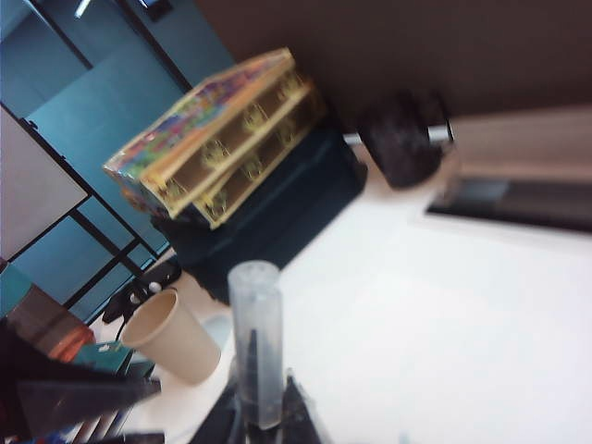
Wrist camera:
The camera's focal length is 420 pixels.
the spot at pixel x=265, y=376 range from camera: 9 centimeters
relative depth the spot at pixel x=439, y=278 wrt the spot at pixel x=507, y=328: 7 centimeters
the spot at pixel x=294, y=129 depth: 61 centimeters
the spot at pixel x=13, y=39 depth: 264 centimeters
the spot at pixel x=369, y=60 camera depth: 53 centimeters
